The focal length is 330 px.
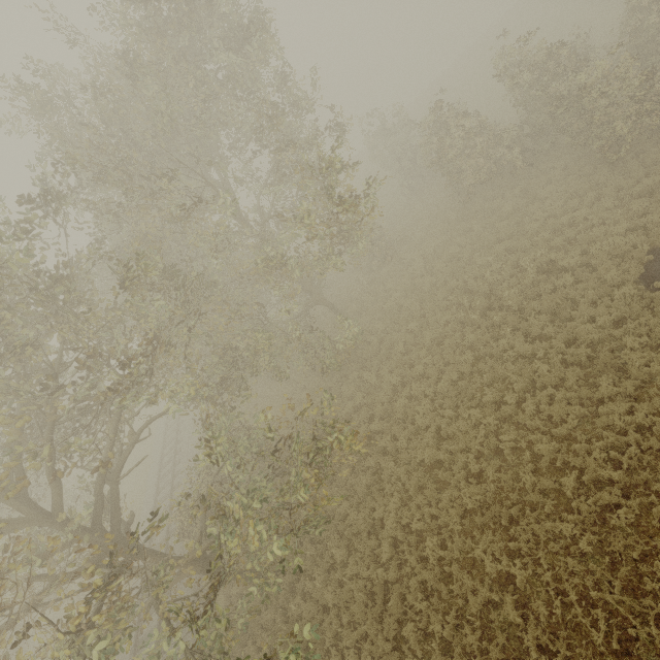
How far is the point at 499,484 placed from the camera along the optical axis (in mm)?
9633

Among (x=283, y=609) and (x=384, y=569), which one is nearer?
(x=384, y=569)

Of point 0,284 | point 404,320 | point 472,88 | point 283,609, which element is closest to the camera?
point 0,284

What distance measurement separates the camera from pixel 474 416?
11.6 meters

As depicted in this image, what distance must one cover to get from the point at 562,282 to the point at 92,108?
60.3 ft

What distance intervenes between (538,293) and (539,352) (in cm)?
322

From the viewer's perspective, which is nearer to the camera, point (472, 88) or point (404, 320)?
point (404, 320)

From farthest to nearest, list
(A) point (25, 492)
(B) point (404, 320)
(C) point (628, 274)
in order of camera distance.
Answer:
(B) point (404, 320), (C) point (628, 274), (A) point (25, 492)

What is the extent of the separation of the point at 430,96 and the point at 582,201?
31388 millimetres

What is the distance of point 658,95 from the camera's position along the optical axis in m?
12.5

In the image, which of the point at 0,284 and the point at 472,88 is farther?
the point at 472,88

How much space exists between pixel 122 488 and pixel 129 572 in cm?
2323

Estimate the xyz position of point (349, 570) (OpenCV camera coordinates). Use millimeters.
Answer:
(635, 8021, 10992)

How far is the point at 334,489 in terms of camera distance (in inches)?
534

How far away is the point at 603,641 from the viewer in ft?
23.3

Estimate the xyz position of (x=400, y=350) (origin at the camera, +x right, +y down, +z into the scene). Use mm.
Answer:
(3373, 960, 15758)

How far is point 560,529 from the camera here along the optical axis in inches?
340

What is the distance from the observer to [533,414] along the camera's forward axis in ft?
35.3

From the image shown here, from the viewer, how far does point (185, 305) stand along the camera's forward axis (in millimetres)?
11328

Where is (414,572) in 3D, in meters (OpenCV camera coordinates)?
(2.59, 7.49, 10.18)

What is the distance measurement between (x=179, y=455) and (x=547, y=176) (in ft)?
90.9

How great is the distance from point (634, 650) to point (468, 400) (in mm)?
6937

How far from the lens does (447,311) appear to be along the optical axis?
15.8 m
